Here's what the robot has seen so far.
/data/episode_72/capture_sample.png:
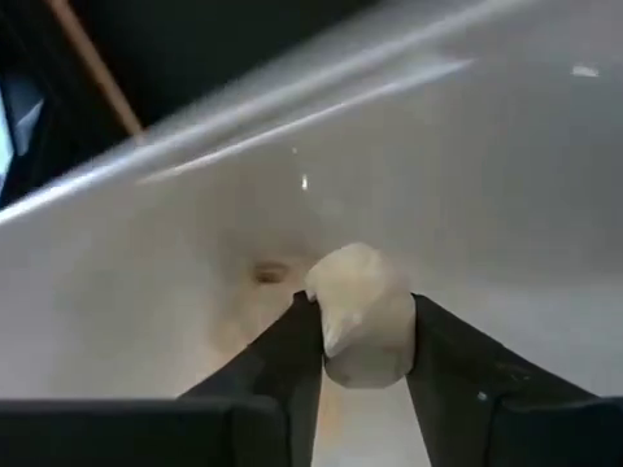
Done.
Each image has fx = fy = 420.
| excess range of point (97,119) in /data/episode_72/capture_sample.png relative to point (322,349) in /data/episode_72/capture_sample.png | 6.6 cm |
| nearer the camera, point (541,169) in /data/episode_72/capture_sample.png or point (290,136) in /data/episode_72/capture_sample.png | point (541,169) in /data/episode_72/capture_sample.png |
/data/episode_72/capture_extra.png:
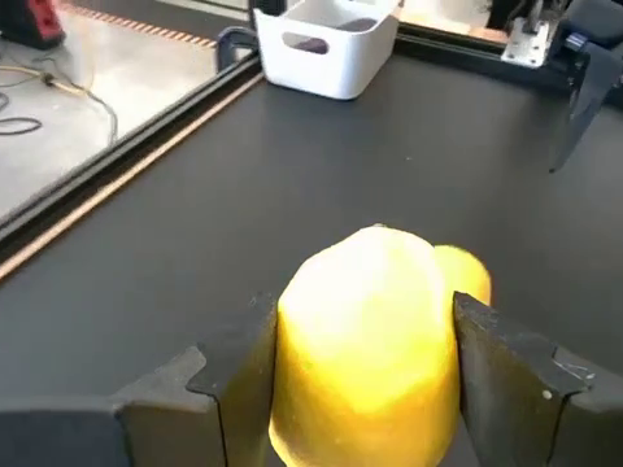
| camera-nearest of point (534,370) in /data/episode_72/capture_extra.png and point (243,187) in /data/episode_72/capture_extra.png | point (534,370) in /data/episode_72/capture_extra.png |
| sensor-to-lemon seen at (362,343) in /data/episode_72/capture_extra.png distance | 8.5 cm |
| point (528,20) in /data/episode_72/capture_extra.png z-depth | 65.3 cm |
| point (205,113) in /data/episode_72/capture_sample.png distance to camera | 15.1 cm |
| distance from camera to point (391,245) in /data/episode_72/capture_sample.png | 14.0 cm |
